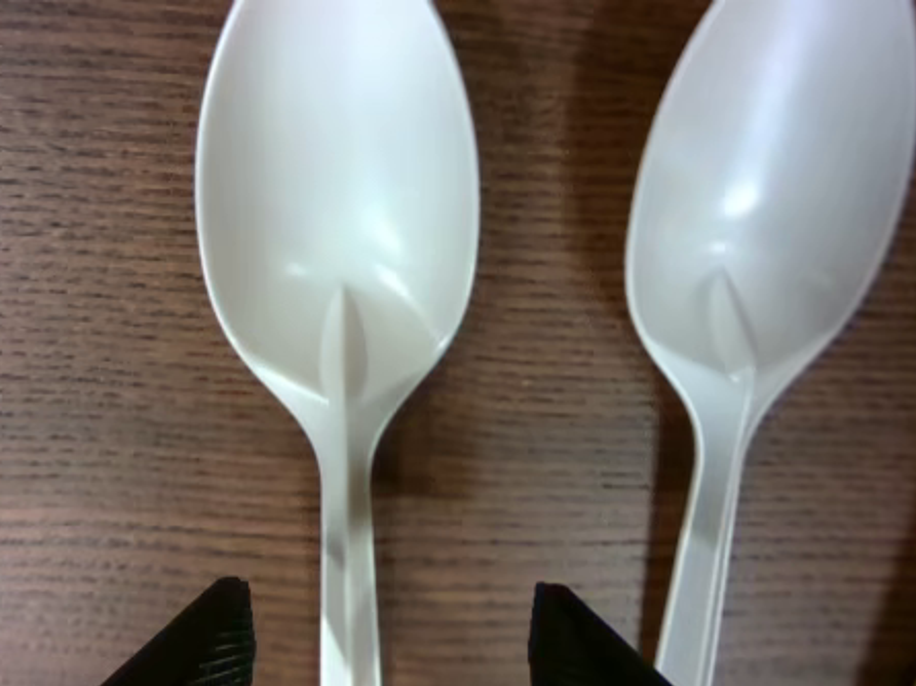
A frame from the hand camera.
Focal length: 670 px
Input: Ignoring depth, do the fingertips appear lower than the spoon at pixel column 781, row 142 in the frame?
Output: Yes.
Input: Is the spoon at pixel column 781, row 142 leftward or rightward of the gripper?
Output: Right.
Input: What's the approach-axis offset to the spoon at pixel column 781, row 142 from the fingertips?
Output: 1.9 cm.
